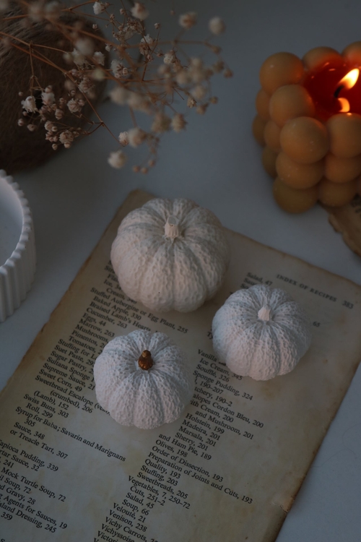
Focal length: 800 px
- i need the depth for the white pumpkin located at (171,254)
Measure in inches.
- The white pumpkin located at (171,254) sits about 15.0 in away.
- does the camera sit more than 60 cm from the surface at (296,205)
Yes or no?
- no
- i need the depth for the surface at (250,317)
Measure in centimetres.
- That's 37.8 cm.
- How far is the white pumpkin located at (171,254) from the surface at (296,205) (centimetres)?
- Best guess: 8.7 cm.
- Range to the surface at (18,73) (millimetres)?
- Depth: 387 mm.
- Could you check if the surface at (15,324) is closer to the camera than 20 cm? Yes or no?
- no
